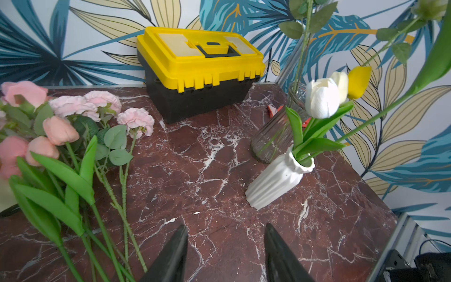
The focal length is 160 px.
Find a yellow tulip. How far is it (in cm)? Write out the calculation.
Pixel: (359, 75)
Endpoints: (359, 66), (359, 97)
Size in the image = 97 - 66 = 31 px
Real size: about 4.3 cm
Distance = focal length * real size / size in the image = 160 * 4.3 / 31 = 22.2 cm
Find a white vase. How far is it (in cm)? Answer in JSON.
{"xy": [281, 176], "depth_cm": 29.2}
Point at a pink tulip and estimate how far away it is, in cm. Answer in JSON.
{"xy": [61, 133], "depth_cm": 25.5}
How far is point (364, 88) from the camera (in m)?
0.227
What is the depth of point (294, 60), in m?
0.811
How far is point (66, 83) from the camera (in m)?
0.439
